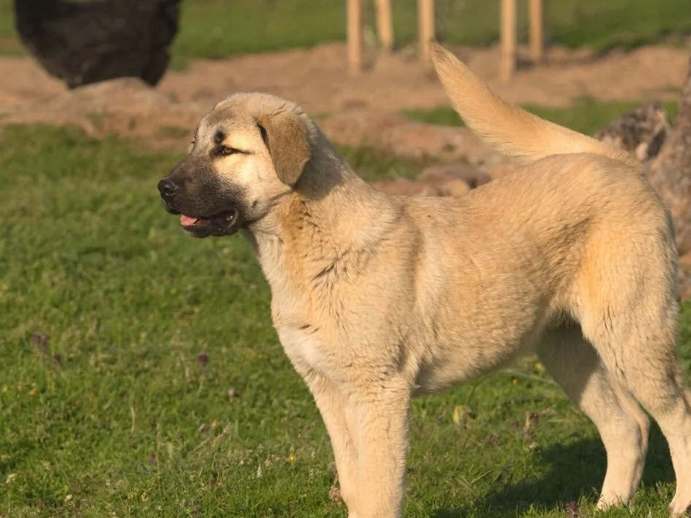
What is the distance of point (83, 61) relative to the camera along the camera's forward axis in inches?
606

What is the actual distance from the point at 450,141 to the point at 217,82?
622 centimetres

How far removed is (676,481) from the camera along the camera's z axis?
663 centimetres

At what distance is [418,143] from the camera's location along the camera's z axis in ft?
42.6

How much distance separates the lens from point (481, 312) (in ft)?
20.1

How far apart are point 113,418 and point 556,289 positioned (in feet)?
8.94

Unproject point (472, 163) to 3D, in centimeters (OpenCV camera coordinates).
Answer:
(111, -83, 1257)

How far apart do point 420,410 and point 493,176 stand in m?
4.04

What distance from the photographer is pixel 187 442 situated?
24.7 ft

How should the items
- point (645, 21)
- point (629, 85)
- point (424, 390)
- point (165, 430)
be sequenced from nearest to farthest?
1. point (424, 390)
2. point (165, 430)
3. point (629, 85)
4. point (645, 21)

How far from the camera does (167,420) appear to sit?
7.85m

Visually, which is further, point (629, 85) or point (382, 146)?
point (629, 85)

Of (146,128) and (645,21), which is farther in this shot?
(645,21)

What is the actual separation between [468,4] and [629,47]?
3589 millimetres

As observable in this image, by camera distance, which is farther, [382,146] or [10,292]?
[382,146]

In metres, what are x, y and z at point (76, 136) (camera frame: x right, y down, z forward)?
(-2.48, -1.13, 13.12)

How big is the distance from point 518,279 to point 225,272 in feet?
13.3

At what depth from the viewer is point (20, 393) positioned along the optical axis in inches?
311

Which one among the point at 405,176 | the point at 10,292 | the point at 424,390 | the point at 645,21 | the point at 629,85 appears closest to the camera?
the point at 424,390

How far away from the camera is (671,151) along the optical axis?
10800mm

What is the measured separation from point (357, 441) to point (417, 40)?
1600cm

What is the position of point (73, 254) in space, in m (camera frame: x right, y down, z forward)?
(-1.88, -0.03, 9.85)

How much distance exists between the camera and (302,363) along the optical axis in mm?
5987
